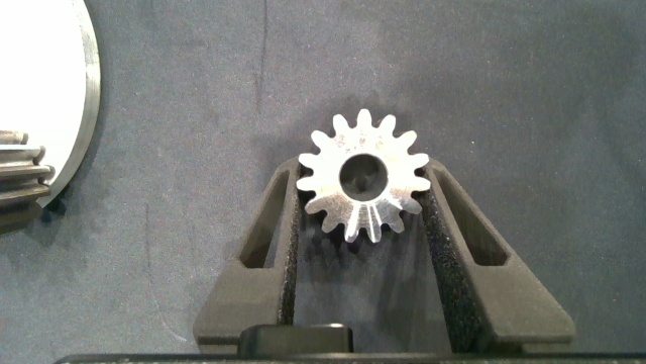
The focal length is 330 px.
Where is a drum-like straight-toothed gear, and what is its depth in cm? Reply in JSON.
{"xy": [364, 181], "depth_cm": 12.0}
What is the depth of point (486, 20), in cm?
12.0
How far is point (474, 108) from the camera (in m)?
0.12
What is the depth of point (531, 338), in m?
0.06
